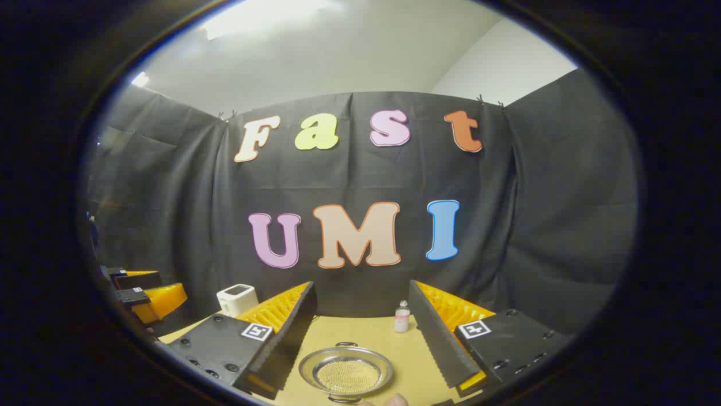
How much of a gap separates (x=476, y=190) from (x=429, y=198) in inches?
10.93

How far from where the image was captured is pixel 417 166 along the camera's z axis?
2.757ft

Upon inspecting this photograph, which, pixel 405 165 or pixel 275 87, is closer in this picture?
pixel 405 165

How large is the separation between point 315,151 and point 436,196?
2.096 ft

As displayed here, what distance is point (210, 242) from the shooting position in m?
0.708

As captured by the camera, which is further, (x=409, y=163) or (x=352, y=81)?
(x=352, y=81)

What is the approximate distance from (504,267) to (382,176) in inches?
33.02

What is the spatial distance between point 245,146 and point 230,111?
42.44 inches

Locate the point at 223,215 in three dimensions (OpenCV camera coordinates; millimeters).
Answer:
(-711, 71, 766)

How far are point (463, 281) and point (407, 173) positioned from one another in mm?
671

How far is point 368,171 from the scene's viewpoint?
84.8 centimetres

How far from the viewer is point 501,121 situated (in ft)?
2.832

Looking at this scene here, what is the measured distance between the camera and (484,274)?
726 millimetres

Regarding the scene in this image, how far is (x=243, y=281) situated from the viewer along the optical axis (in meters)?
0.721

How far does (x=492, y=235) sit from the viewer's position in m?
0.759

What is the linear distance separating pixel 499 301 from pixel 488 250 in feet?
1.134

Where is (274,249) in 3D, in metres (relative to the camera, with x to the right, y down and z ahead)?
(-0.418, 0.251, 0.799)

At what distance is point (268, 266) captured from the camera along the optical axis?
2.587ft

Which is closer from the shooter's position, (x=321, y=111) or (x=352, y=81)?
(x=321, y=111)

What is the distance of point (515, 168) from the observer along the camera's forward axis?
782mm

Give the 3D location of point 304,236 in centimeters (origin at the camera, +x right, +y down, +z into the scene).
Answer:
(-26.0, 17.5, 81.3)
